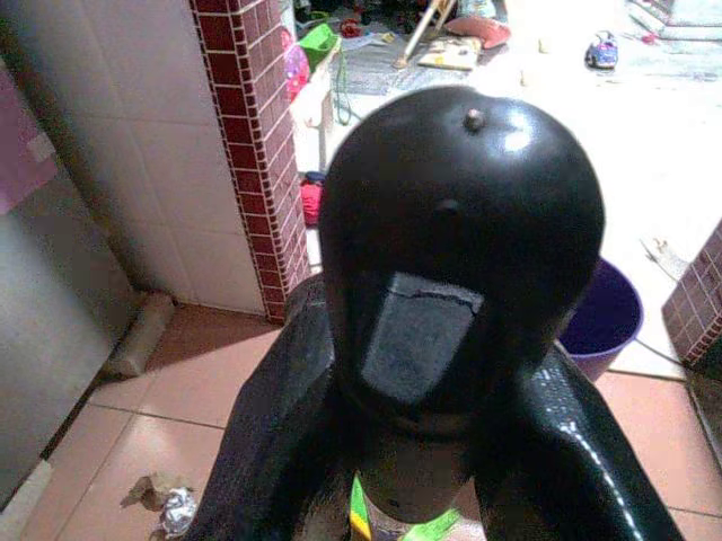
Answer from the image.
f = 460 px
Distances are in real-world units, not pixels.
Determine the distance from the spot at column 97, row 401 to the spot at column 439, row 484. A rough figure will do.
about 105 cm
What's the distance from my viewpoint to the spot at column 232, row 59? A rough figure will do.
about 67 cm
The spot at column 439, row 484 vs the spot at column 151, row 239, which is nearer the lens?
the spot at column 439, row 484
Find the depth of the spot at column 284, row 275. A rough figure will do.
about 96 cm
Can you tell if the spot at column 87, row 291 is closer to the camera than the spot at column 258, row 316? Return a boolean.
true
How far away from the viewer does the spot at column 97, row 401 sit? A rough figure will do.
about 94 cm
